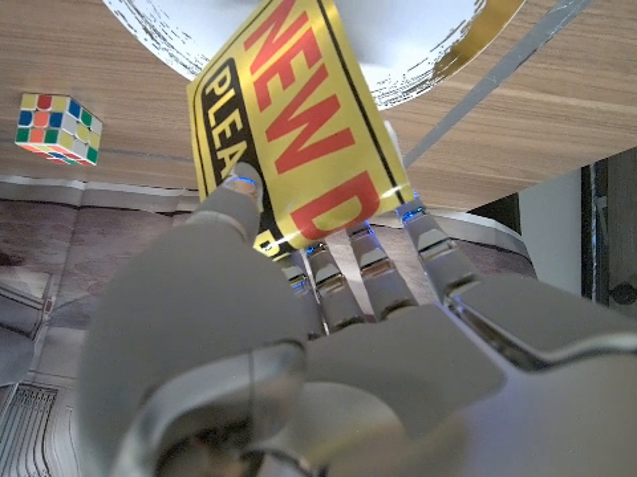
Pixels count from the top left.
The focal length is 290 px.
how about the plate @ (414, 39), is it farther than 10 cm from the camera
Yes.
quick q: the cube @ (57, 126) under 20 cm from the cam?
No.
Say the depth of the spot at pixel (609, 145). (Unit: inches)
Approx. 13.9 in.
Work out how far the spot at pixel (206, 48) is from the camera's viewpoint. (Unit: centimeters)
Approx. 23.9 cm.
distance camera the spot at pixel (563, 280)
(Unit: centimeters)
Approx. 156.7 cm.
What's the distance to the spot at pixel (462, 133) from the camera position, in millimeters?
Approx. 351 mm.
